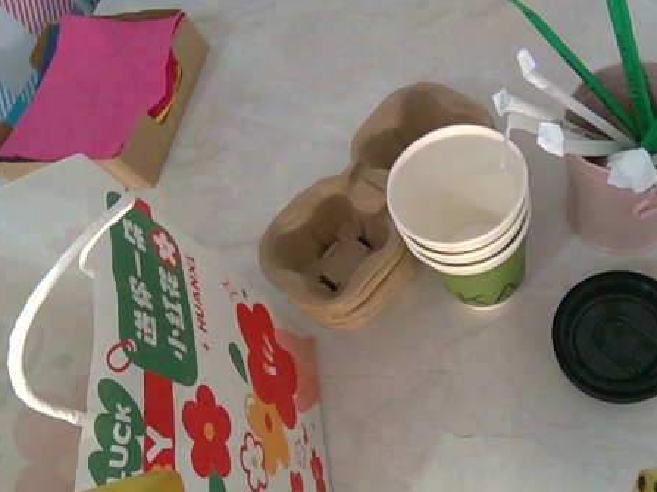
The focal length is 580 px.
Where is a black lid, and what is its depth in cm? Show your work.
Pixel: (622, 331)
Edges: (622, 270), (622, 403)
Span in pixels = 403 − 270 = 133 px
Physical span ≈ 9.1 cm
Depth = focal length × physical span / span in pixels = 580 × 9.1 / 133 = 39.7 cm
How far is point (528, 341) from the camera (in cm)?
45.2
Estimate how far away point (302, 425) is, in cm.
41.6
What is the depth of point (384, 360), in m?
0.479
